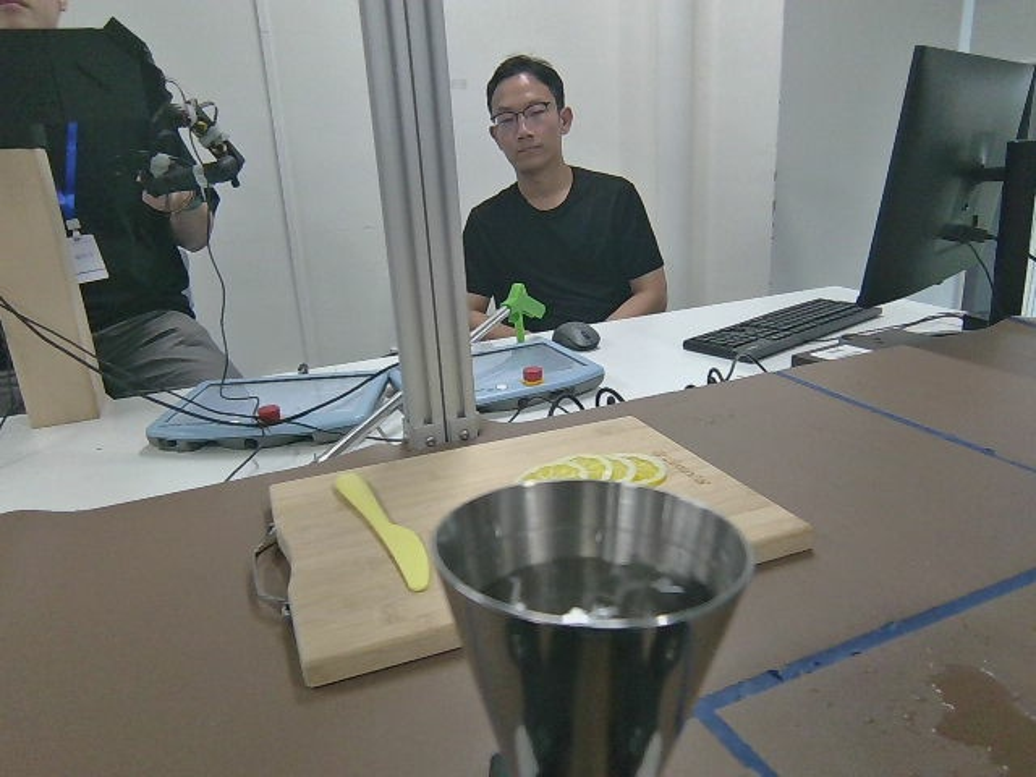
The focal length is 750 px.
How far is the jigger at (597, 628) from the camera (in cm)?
10.3
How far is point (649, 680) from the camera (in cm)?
10.0
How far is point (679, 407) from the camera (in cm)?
77.2
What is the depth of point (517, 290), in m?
1.361
